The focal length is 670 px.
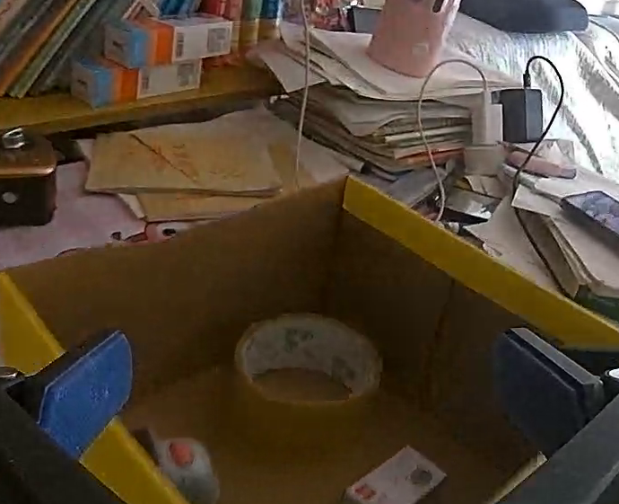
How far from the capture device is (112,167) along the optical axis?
2.054ft

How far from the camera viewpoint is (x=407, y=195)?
0.671 meters

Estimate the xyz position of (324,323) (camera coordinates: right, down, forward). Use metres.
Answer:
(0.009, 0.045, 0.423)

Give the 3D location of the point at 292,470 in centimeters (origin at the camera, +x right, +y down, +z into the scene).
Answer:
(-1.0, 12.4, 36.8)

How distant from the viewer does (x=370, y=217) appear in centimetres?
42.5

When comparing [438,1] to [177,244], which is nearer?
[177,244]

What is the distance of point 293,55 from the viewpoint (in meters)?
0.771

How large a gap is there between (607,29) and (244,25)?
1.477m

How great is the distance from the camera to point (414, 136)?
2.355ft

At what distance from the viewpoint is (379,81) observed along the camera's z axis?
0.722 meters

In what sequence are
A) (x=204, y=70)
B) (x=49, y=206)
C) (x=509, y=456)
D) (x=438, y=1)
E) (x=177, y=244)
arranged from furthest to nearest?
1. (x=204, y=70)
2. (x=438, y=1)
3. (x=49, y=206)
4. (x=509, y=456)
5. (x=177, y=244)

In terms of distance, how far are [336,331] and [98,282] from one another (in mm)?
160

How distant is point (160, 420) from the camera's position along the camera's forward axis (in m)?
0.382

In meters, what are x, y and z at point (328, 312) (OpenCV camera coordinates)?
(0.014, 0.043, 0.475)

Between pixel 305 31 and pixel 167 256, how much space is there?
0.517 metres

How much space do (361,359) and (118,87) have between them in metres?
0.425

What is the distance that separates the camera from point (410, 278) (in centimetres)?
41.3

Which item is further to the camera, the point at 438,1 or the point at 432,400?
the point at 438,1

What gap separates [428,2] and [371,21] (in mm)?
198

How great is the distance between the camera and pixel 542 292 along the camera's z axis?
34.9cm

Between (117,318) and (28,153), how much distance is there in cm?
24.6

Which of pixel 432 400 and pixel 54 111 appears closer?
pixel 432 400

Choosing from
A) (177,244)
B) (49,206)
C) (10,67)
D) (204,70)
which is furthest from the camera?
(204,70)
